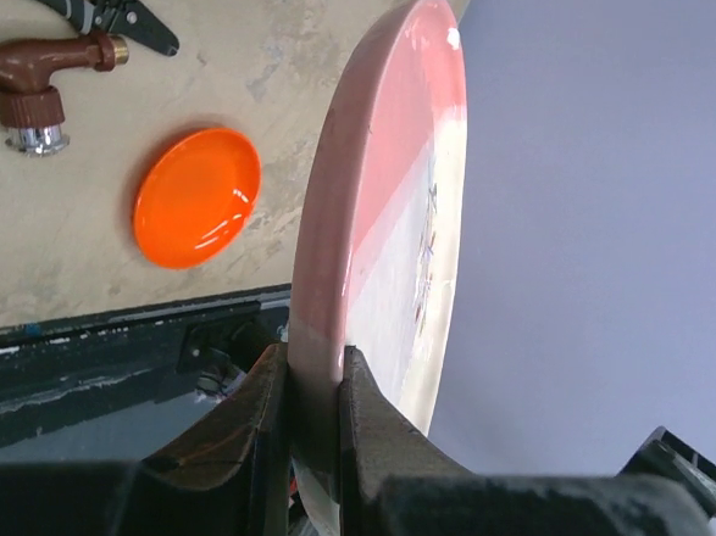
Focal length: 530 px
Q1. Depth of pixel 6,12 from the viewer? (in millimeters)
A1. Estimated at 314 mm.

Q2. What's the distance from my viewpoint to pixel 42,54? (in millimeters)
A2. It's 323 mm away.

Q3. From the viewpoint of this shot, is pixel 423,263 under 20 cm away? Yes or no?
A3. no

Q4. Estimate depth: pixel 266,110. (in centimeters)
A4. Maybe 54.3 cm.

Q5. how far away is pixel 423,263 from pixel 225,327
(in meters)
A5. That's roughly 0.461 m.

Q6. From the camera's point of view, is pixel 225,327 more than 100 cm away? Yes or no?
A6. no

